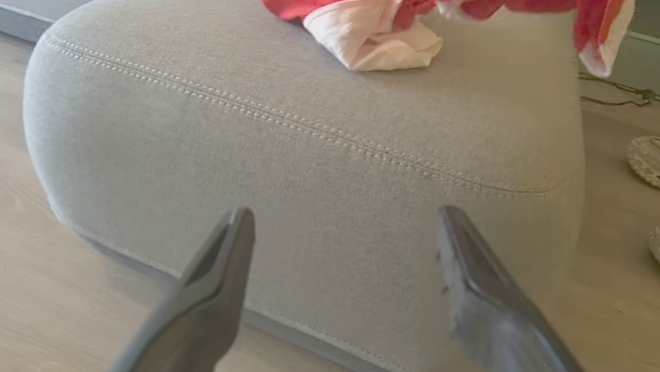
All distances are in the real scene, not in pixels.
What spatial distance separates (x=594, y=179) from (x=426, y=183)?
2.630 ft

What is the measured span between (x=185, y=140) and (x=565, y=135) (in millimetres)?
344

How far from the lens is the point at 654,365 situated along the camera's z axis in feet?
2.074

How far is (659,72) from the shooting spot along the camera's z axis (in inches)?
51.79

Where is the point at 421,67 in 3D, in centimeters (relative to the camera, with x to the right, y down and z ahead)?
(8.3, -10.9, 41.2)

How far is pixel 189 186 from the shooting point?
43.0 centimetres

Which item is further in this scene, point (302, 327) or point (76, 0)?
point (76, 0)

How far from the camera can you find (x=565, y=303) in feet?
2.301

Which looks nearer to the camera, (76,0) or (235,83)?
(235,83)

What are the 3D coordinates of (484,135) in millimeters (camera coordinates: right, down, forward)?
(125, -41, 366)

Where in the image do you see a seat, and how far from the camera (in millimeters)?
(344,217), 383 millimeters

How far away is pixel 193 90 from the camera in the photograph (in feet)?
1.309

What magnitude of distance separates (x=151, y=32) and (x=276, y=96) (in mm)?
148

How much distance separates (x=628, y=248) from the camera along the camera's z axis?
820 mm

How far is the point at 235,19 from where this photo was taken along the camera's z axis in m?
0.446

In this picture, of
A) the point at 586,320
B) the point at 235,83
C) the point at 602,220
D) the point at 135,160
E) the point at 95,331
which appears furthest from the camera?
the point at 602,220

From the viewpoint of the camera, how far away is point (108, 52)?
0.425 m

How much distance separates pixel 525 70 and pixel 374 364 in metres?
0.334
